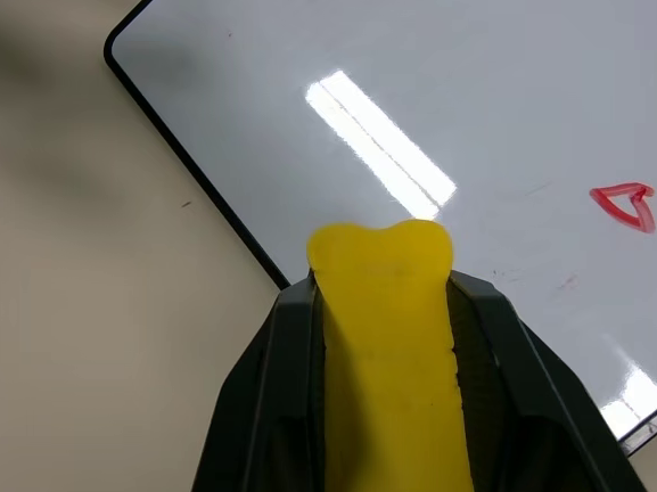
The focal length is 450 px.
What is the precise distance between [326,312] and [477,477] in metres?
0.04

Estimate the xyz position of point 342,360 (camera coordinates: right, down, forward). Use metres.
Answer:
(0.003, 0.022, 0.086)

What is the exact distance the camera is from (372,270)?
9.5 cm

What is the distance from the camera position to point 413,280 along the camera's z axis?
0.308ft

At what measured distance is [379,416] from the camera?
8.1 cm

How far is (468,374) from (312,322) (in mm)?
29

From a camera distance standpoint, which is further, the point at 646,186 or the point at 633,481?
the point at 646,186

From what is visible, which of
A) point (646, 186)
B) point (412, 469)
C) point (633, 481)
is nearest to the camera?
point (633, 481)

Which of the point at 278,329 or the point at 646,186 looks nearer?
the point at 278,329

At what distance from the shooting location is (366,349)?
87mm

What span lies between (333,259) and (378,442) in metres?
0.04

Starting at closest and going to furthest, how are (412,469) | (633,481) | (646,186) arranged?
1. (633,481)
2. (412,469)
3. (646,186)

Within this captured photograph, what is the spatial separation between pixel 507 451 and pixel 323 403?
0.03m

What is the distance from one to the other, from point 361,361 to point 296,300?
0.02m

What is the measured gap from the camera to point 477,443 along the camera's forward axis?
0.240 feet

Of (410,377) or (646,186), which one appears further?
(646,186)

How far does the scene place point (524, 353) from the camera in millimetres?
68

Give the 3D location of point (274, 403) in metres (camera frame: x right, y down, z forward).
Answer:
(-0.007, 0.022, 0.062)

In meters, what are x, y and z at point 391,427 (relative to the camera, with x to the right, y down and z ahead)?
(0.011, 0.033, 0.080)

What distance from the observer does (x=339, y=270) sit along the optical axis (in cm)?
9.5

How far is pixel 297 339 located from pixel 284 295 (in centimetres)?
1.8

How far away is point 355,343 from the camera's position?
0.287 feet

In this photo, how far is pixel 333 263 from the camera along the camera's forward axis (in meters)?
0.10
